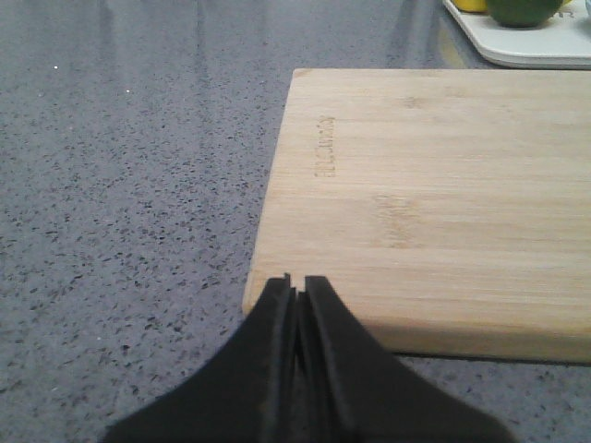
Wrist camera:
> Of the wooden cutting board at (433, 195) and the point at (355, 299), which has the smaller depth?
point at (355, 299)
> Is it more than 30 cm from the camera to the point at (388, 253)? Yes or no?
no
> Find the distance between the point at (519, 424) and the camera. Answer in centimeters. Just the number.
12.9
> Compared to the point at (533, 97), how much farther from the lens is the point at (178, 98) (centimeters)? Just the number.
4.8
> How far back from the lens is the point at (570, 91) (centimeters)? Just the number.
29.2
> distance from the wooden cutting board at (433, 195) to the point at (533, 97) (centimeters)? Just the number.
14.2
